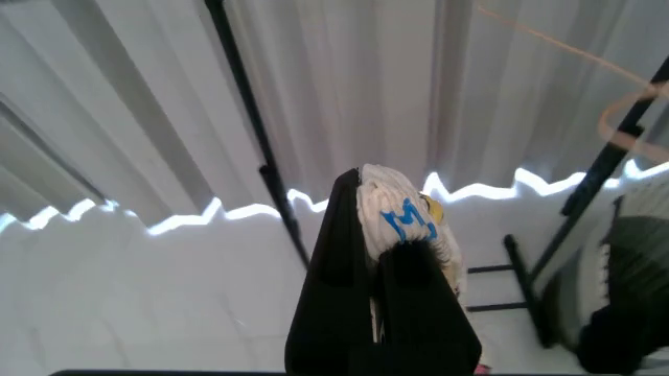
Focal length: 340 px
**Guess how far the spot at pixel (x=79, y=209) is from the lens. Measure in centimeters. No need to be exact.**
About 164 centimeters

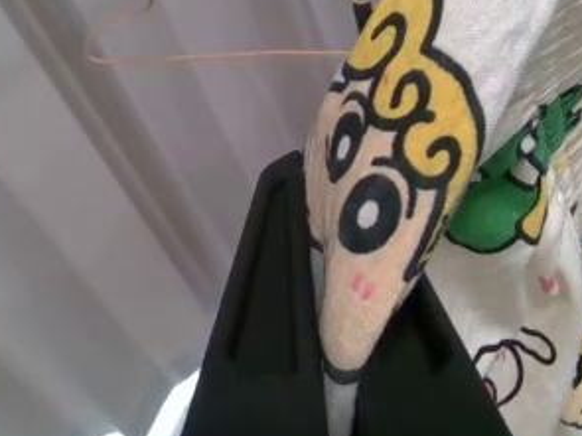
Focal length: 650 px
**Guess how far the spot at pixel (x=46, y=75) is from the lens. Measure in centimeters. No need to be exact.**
About 99 centimeters

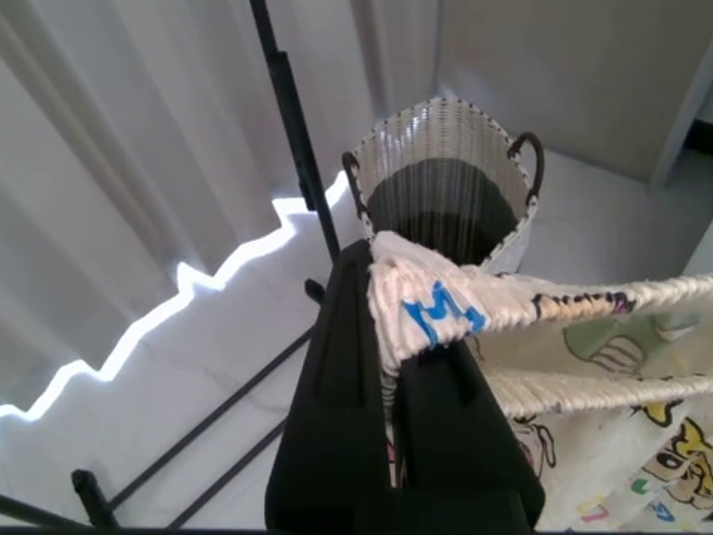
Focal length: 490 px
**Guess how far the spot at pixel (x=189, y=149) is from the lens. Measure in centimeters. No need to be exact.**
About 116 centimeters

